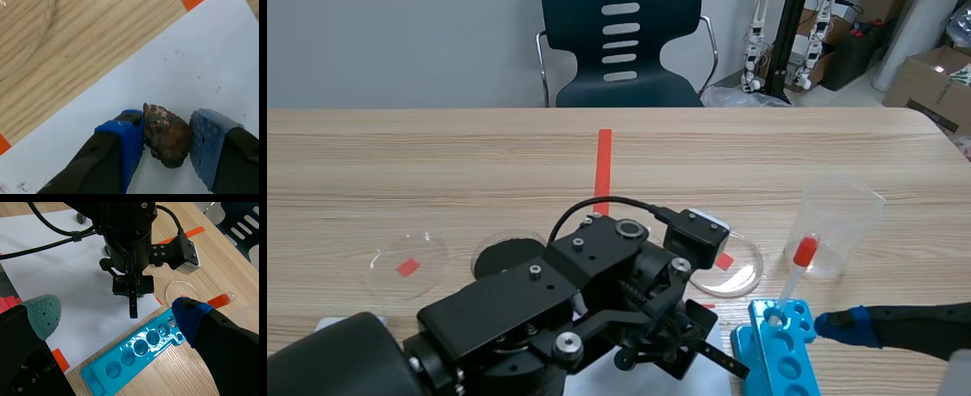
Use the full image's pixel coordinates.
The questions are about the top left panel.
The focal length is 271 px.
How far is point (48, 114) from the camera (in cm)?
11.8
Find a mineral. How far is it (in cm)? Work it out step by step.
Position in the image: (166, 136)
Edge pixels: (143, 135), (192, 135)
Apparent span = 192 - 143 = 49 px
True span ~ 2.3 cm
Distance = focal length * true span / apparent span = 271 * 2.3 / 49 = 12.7 cm
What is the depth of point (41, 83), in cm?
11.5
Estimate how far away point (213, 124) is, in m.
0.11
